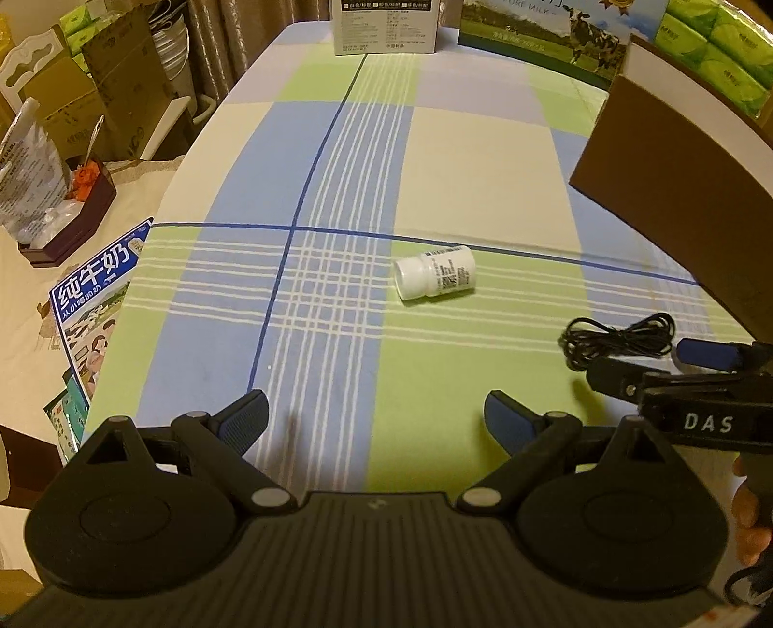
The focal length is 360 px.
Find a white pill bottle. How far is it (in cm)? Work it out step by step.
Pixel: (435, 279)
Edges: (395, 281), (476, 266)
Span in pixels = √((476 - 395)² + (281 - 266)²) = 82 px
True span ≈ 5.0 cm
Depth = focal length × true span / span in pixels = 360 × 5.0 / 82 = 22.0 cm
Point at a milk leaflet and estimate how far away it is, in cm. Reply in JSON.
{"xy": [92, 300], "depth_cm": 40.1}
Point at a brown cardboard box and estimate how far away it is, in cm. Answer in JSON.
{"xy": [677, 192], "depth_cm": 20.0}
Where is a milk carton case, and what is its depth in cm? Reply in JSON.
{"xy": [546, 29], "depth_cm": 33.6}
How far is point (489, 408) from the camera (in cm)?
13.6
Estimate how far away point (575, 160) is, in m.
0.29
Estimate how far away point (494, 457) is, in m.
0.18
